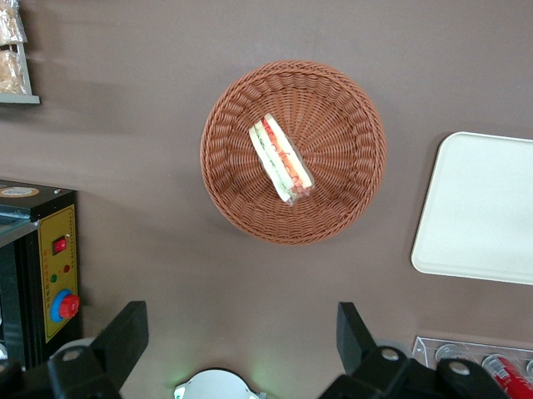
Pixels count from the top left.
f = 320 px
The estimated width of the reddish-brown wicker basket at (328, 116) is 11 inches.
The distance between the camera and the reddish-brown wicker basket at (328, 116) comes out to 21 inches.
